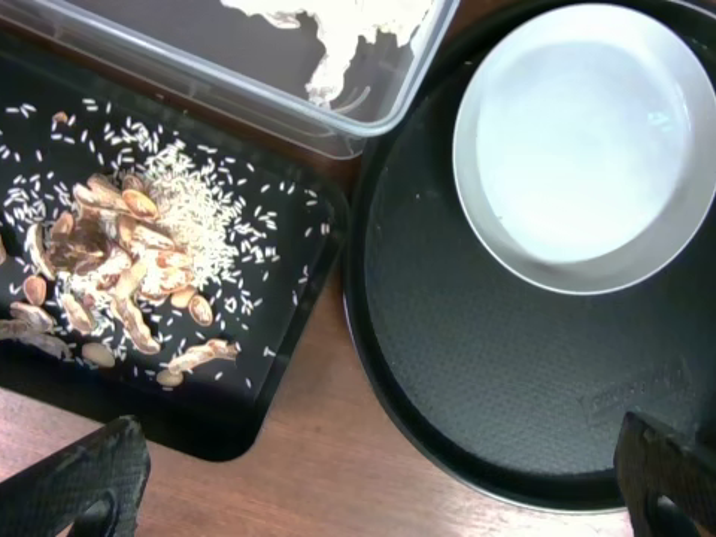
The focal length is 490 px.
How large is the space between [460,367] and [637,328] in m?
0.136

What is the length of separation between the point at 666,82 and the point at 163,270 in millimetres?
364

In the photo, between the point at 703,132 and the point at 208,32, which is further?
the point at 703,132

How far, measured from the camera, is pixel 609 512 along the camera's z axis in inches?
13.46

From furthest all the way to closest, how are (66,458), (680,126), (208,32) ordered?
1. (680,126)
2. (208,32)
3. (66,458)

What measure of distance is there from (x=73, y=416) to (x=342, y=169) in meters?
0.243

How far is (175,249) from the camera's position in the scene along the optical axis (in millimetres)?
314

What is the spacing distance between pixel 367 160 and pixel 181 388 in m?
0.195

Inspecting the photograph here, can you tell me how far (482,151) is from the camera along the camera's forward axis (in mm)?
324

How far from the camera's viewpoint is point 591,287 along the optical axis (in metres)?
0.328

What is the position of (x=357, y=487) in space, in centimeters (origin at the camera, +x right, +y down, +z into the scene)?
(0.0, 15.7, 34.8)

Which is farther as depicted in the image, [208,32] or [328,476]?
[328,476]

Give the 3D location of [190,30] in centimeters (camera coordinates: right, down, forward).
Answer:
(-10.3, -14.6, 30.3)

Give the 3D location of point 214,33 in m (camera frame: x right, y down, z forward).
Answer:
(-0.088, -0.145, 0.304)

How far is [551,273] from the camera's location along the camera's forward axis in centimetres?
33.5

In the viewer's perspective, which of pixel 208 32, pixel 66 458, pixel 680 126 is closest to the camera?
pixel 66 458

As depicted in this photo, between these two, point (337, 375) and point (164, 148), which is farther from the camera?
point (337, 375)

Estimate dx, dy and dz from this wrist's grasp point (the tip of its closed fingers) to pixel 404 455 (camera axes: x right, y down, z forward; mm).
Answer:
(29, 101, 252)

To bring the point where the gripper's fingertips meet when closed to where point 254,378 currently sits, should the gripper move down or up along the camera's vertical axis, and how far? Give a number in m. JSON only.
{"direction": "down", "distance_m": 0.040}

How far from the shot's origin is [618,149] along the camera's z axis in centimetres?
32.9

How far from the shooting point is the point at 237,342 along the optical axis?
1.074ft

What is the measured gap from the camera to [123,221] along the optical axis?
0.307 m

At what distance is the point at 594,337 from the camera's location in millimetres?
343

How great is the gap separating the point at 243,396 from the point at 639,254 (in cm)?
29.6

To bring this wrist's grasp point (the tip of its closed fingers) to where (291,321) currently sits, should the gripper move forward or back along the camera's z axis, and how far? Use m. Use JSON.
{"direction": "forward", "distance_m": 0.233}

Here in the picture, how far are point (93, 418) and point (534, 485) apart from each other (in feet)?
0.988

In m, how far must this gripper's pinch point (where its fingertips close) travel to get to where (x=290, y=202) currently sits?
0.243
